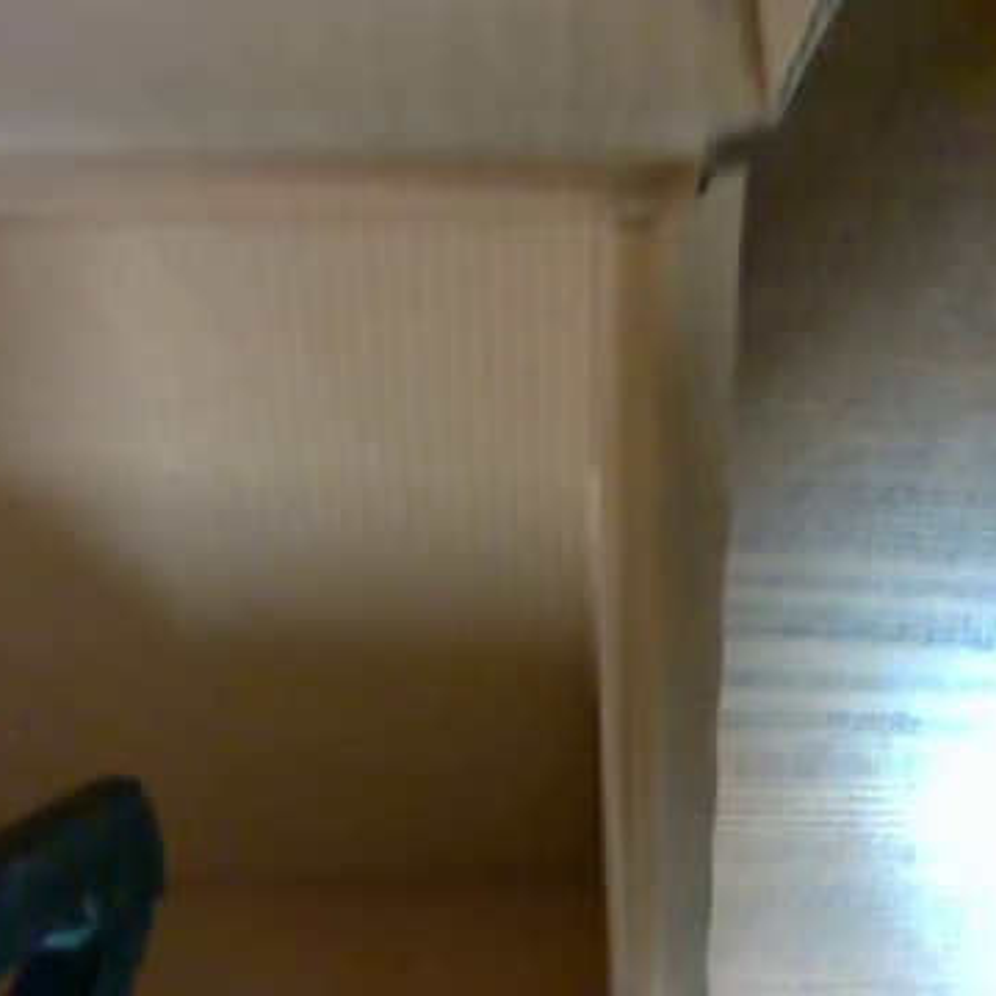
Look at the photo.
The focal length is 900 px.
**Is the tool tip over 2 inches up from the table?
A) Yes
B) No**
A

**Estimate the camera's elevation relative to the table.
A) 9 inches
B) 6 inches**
B

